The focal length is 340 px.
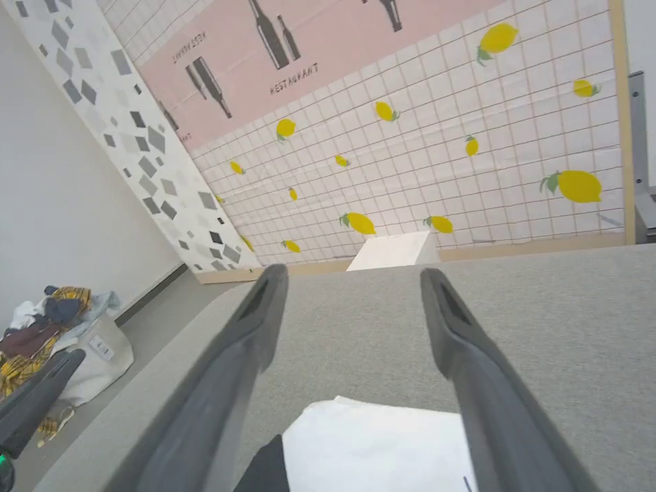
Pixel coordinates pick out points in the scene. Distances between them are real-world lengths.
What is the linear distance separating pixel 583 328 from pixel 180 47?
48.20 inches

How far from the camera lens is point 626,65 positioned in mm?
584

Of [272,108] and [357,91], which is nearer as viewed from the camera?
[357,91]

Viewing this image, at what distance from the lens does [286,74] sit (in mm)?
925

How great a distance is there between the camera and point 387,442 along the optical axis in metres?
0.26

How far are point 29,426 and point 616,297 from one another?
508 mm

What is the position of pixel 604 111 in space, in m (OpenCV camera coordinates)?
(0.554, -0.270, 0.637)

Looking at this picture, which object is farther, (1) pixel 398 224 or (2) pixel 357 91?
(1) pixel 398 224

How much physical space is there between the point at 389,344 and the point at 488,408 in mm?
299

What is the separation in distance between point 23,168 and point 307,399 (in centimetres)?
195.2

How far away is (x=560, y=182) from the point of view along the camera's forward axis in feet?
2.46

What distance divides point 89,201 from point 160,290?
2.061 feet

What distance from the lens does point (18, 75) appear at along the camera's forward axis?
1.55 m

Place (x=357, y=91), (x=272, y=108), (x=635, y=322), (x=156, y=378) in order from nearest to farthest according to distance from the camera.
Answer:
(x=635, y=322)
(x=156, y=378)
(x=357, y=91)
(x=272, y=108)

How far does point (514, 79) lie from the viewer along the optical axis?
68.4 cm

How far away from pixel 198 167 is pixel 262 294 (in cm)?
135.7

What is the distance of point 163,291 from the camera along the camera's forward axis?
213.1 cm

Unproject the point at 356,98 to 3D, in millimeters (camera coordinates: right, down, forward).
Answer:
(75, -385, 871)

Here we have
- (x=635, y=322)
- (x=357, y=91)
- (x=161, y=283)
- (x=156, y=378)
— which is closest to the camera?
(x=635, y=322)

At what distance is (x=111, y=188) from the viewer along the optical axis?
1.87 meters

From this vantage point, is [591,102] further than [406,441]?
Yes

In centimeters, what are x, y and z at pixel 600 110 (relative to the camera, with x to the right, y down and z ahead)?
(54.7, -27.3, 63.8)

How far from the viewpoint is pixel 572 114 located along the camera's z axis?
666mm
